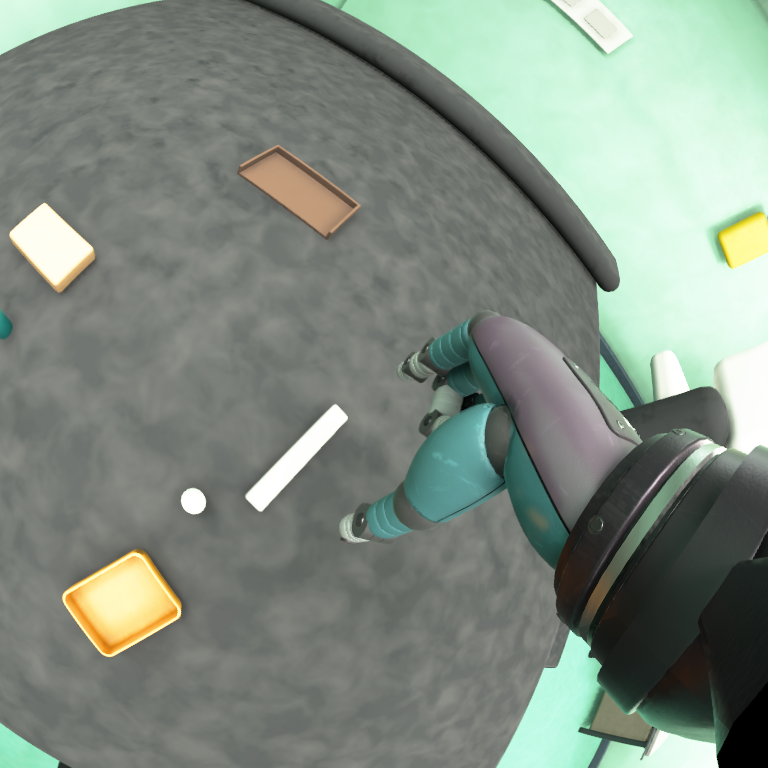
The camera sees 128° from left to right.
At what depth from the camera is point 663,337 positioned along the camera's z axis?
8.260 feet

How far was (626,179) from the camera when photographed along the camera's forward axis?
1.72 metres

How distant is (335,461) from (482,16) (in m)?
2.69

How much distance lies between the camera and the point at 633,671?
0.105 feet

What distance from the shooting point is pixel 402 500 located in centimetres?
12.1

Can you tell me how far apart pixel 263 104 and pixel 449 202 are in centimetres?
42.2

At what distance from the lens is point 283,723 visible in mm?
229

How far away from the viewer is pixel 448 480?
3.97 inches

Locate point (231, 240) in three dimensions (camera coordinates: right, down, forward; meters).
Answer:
(-0.185, -0.174, 0.363)

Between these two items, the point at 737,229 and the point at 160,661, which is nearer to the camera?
the point at 160,661

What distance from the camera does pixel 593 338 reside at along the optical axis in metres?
0.84

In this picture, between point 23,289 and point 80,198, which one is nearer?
point 23,289

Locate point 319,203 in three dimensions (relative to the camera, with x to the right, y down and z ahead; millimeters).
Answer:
(-93, -261, 444)

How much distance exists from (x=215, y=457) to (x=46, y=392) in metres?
0.19

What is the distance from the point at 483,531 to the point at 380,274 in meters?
0.39

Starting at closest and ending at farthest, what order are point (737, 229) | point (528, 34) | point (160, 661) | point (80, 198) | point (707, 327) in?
point (160, 661)
point (80, 198)
point (528, 34)
point (737, 229)
point (707, 327)

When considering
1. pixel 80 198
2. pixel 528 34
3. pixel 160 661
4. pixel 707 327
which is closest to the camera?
pixel 160 661

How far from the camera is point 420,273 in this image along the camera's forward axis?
1.696 feet

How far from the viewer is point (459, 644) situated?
1.206ft

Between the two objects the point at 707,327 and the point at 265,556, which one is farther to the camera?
the point at 707,327

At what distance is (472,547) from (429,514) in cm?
37.4

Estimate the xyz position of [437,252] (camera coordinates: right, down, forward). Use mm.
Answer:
(92, -226, 557)

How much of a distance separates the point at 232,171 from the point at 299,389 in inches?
13.00
